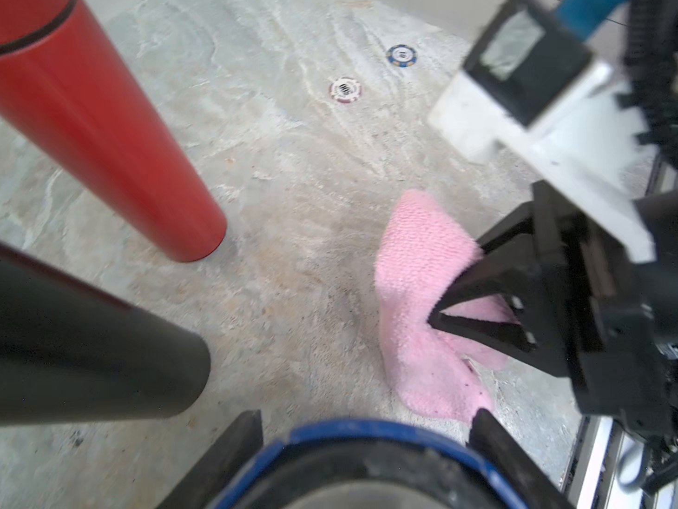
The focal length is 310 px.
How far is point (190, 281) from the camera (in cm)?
28.1
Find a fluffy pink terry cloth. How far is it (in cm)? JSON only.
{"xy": [426, 250], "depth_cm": 16.7}
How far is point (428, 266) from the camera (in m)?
0.167
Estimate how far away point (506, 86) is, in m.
0.098
